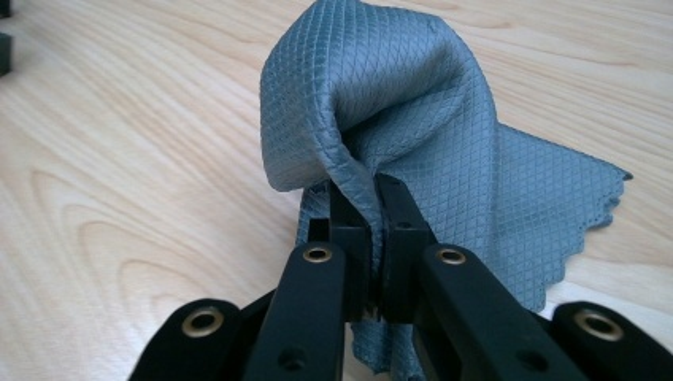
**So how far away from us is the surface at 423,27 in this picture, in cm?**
Roughly 9.3cm.

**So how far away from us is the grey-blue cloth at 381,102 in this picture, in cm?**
Roughly 9.3cm.

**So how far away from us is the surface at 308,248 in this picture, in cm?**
Roughly 7.4cm.

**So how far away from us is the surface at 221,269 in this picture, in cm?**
Roughly 13.2cm.

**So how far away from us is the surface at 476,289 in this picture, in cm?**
Roughly 6.2cm.

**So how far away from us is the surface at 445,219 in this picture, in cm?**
Roughly 11.0cm.

